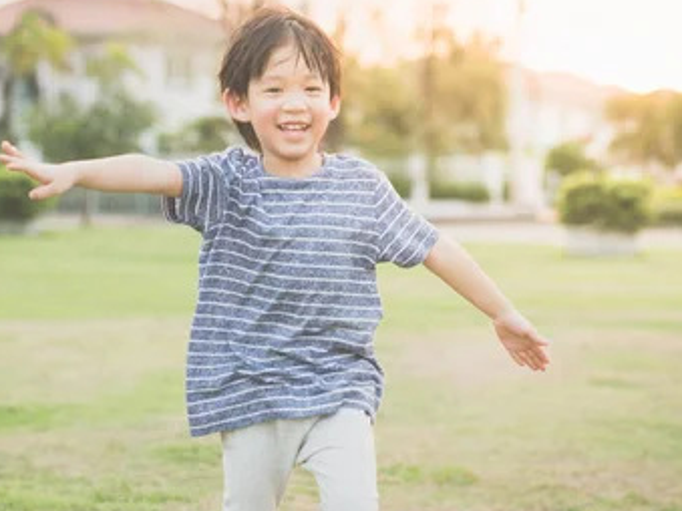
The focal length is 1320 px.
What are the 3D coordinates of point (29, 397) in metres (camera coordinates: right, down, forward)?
(-1.57, 0.72, 6.60)

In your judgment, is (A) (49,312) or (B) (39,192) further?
(A) (49,312)

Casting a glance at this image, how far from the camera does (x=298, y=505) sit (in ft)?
14.6

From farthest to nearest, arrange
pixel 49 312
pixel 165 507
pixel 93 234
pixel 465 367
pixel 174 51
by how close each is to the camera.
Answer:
pixel 174 51 → pixel 93 234 → pixel 49 312 → pixel 465 367 → pixel 165 507

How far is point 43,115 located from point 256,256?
1191 inches

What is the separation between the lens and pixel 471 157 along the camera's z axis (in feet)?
145

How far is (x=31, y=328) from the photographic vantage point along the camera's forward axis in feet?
31.7

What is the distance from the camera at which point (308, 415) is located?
9.17ft

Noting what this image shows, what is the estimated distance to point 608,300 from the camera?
12686mm

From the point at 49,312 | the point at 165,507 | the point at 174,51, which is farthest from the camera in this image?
the point at 174,51

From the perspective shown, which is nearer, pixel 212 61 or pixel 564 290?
pixel 564 290

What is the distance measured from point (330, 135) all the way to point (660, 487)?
34.2 m

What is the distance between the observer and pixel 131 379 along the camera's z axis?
7.28 metres

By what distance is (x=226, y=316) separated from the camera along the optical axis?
2.87 metres

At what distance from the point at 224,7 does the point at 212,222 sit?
33.7m

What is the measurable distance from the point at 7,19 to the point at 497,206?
18.0 meters

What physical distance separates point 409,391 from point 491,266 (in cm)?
1057

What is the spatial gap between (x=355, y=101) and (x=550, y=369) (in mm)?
35557

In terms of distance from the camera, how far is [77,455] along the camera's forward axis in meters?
5.16

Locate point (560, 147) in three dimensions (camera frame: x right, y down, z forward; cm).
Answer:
(776, -382, 4726)

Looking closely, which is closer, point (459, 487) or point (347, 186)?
point (347, 186)

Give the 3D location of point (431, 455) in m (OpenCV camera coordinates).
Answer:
(0.36, 0.80, 5.33)

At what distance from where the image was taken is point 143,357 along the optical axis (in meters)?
8.21
